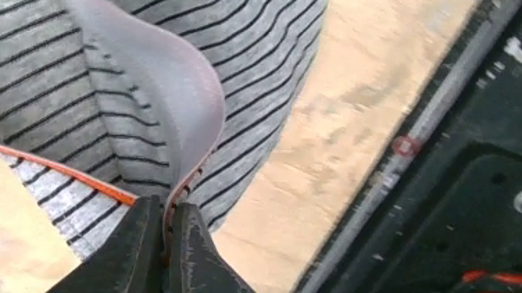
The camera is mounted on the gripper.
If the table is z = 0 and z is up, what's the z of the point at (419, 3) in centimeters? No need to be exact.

0 centimetres

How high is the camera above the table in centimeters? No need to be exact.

20 centimetres

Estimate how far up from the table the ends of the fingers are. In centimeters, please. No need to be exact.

9 centimetres

